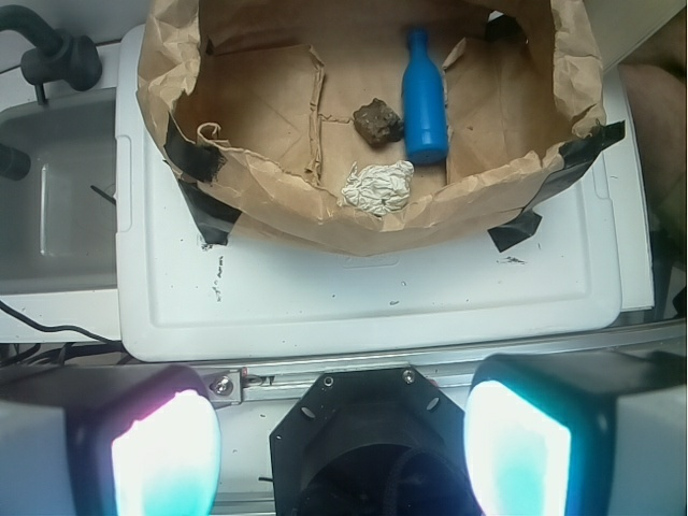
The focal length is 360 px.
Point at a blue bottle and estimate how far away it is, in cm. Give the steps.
Position in the image: (421, 86)
Edge pixels: (403, 98), (443, 95)
Size in pixels = sqrt((443 - 403)**2 + (98 - 95)**2) = 40 px
Real size ~ 3.1 cm
Distance from the camera = focal length * real size / size in pixels = 360 * 3.1 / 40 = 27.9 cm
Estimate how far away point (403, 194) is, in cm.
25.9
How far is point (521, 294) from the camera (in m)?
0.28
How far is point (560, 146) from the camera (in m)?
0.16
